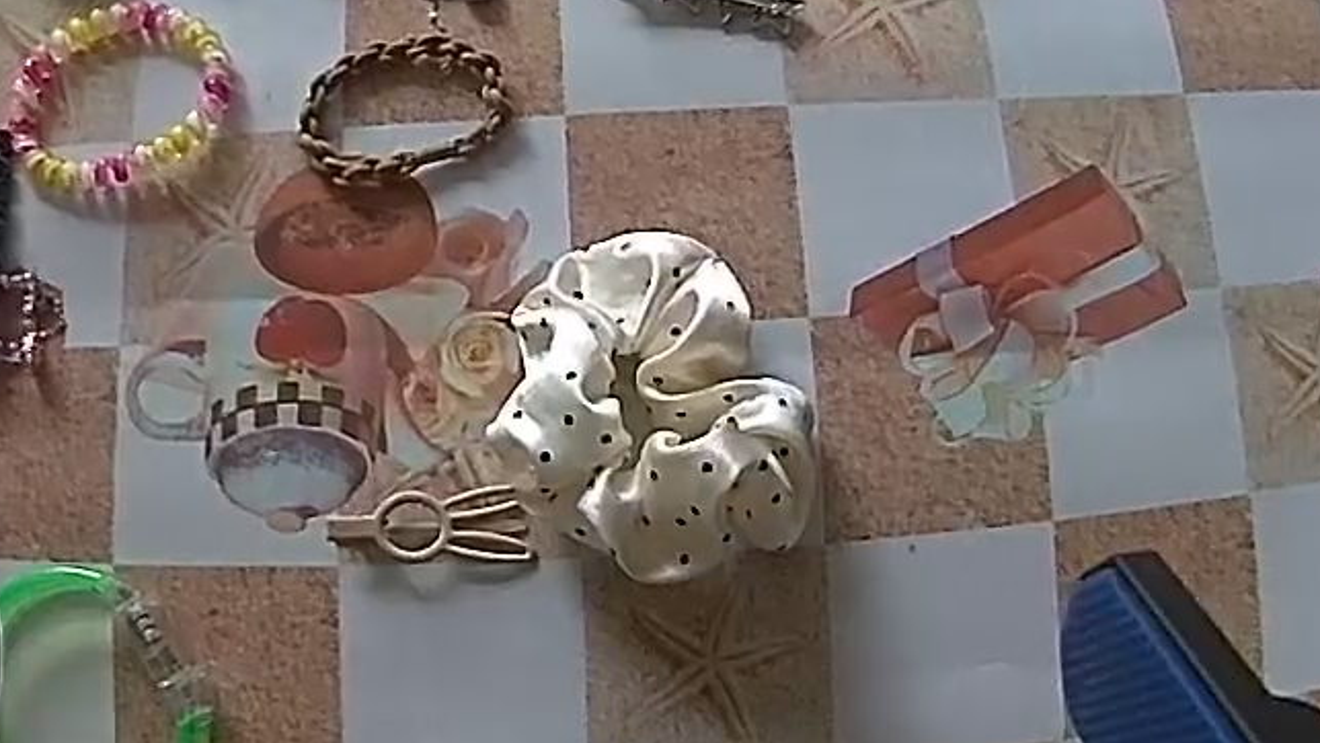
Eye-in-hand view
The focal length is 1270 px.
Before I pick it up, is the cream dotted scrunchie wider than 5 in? no
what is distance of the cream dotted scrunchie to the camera 12.1 in
